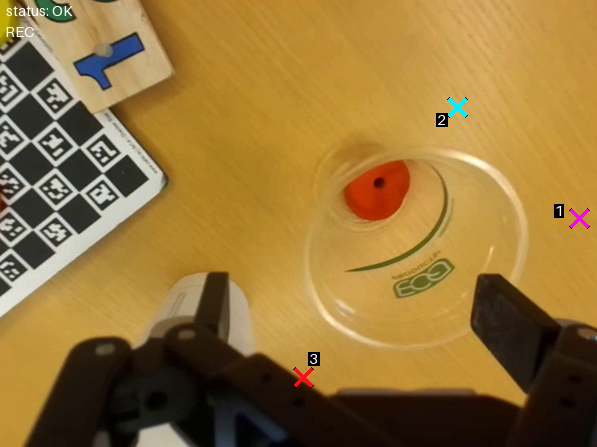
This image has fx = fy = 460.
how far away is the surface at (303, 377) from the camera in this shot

Roughly 0.346m.

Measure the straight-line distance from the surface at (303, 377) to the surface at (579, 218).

Roughly 0.218m.

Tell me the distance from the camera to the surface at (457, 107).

Roughly 0.282m.

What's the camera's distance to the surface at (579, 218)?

Roughly 0.311m.

